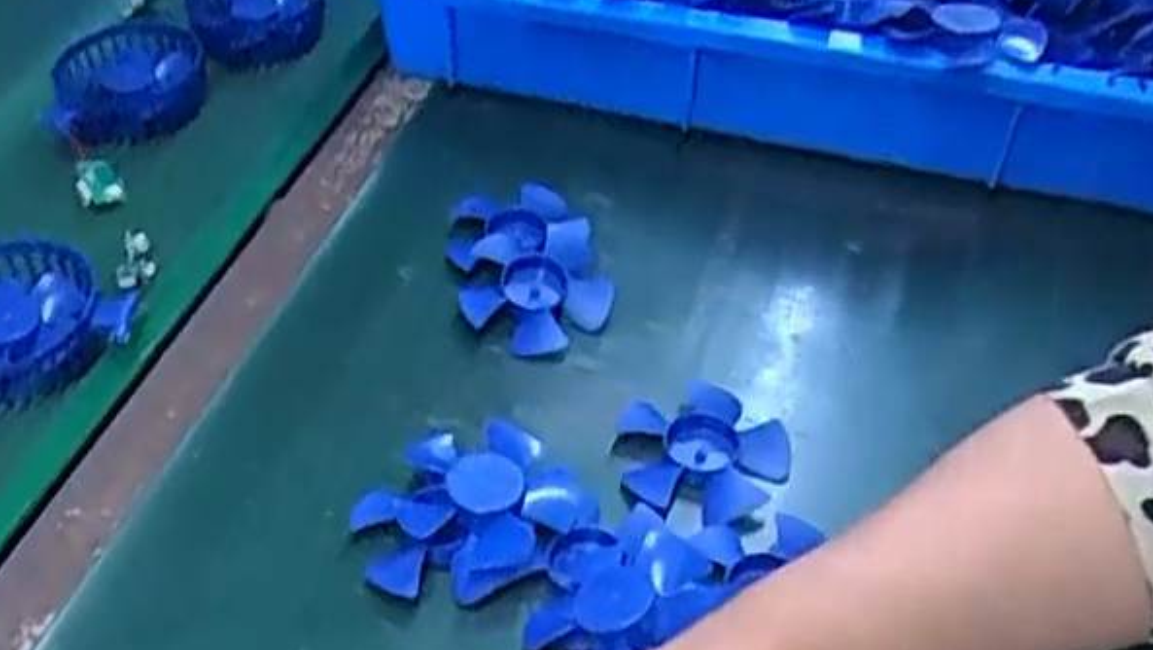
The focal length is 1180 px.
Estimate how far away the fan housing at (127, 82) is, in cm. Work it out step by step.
Endpoints: (51, 82), (207, 82)
Physical size ≈ 9.4 cm
Apparent size = 207 − 51 = 156 px
Distance = focal length × physical size ÷ apparent size = 1180 × 9.4 ÷ 156 = 71.1 cm
